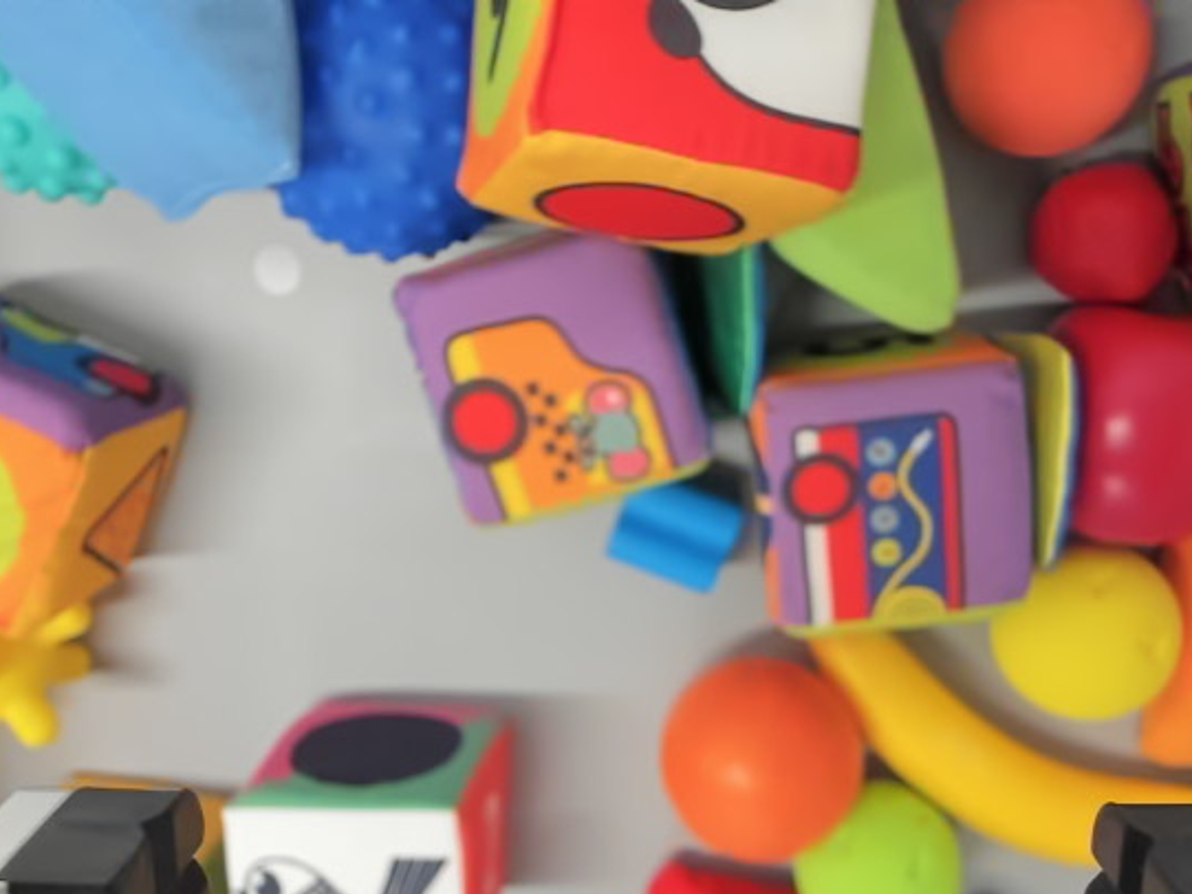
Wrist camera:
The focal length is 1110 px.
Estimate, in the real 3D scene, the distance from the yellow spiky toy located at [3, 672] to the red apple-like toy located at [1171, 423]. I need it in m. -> 0.404 meters
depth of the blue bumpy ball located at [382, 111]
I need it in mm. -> 306 millimeters
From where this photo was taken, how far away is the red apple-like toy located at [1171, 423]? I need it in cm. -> 33.5 centimeters
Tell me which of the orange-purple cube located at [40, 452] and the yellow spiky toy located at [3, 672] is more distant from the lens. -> the yellow spiky toy
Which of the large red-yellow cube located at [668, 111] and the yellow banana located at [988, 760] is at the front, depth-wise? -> the large red-yellow cube
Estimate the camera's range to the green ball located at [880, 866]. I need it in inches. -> 15.6 inches
